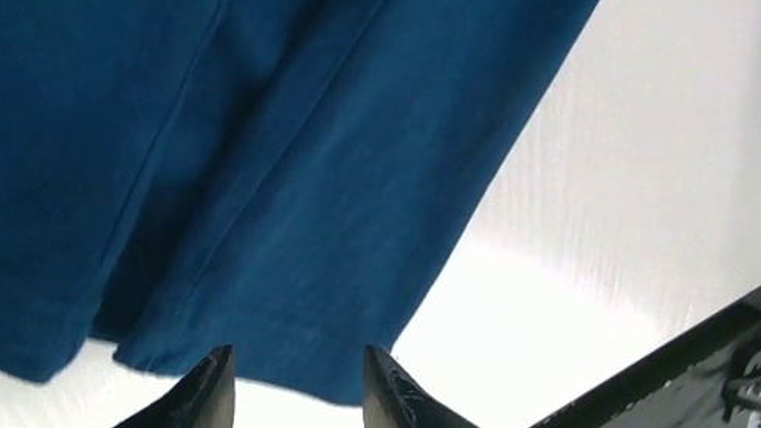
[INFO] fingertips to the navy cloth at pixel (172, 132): 0.07 meters
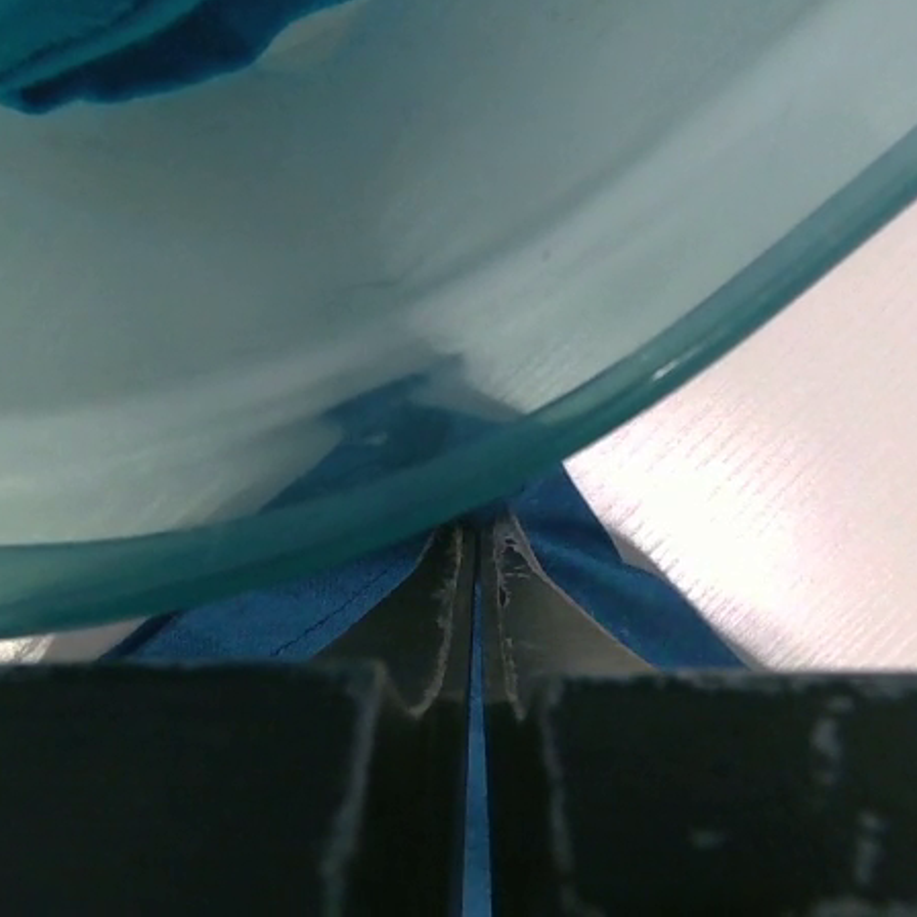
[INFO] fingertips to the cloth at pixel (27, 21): 0.11 meters
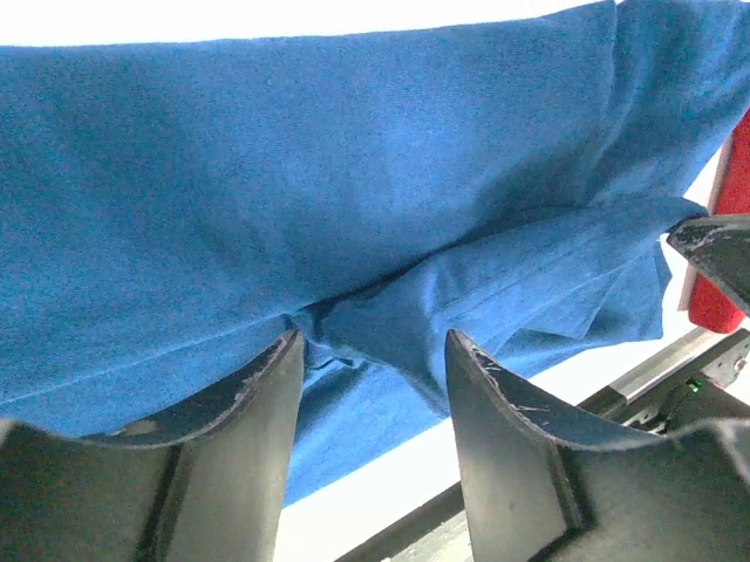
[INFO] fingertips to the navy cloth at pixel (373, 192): 0.05 meters
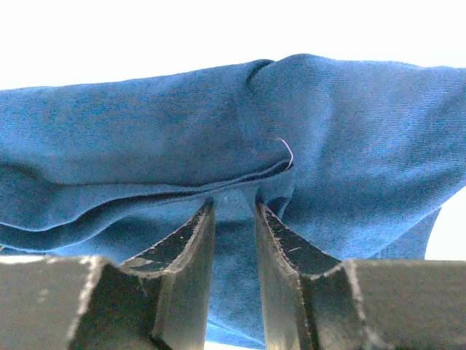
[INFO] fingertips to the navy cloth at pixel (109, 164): 0.07 meters
